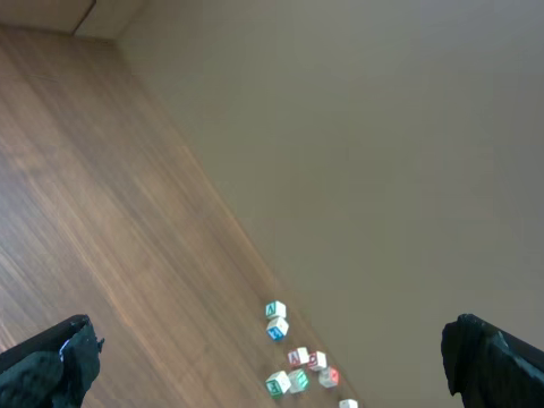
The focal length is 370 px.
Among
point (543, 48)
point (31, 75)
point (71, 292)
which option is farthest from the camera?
point (31, 75)

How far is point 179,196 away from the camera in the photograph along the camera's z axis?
74.3 centimetres

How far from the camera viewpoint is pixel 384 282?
765mm

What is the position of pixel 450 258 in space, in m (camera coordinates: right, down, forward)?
(0.343, 0.106, 0.698)

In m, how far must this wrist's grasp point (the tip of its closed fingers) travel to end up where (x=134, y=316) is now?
0.500

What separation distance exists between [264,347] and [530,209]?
541 mm

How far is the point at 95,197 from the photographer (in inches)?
23.01

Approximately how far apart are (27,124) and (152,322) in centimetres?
35.2

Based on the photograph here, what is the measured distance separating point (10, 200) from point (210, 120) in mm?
419

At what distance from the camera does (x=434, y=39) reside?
594 millimetres

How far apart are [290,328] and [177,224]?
339 mm

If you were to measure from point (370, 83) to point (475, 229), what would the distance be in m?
0.328

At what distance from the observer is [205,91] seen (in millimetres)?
781

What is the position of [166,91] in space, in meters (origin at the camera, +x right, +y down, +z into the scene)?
(-0.234, -0.249, 0.816)

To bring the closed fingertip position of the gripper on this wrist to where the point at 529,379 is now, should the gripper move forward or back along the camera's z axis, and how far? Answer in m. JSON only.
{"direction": "back", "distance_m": 0.028}

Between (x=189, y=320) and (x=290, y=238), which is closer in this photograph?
(x=189, y=320)

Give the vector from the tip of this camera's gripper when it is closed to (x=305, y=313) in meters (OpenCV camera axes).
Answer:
(0.078, 0.224, 0.771)

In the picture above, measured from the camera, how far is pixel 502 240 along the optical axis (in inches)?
25.65

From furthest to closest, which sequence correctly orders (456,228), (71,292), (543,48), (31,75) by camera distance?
(456,228) → (31,75) → (543,48) → (71,292)

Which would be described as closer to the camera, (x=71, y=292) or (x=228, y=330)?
(x=71, y=292)

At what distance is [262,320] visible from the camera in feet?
2.467

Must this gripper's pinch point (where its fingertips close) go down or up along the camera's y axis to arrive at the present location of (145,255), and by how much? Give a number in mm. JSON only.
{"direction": "down", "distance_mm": 50}

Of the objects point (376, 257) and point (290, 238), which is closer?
point (376, 257)

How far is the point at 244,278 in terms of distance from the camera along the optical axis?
77.3cm

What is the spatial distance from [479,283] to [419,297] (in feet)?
0.379

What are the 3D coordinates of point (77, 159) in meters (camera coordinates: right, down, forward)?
(-0.312, -0.072, 0.593)

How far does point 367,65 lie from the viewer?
646 millimetres
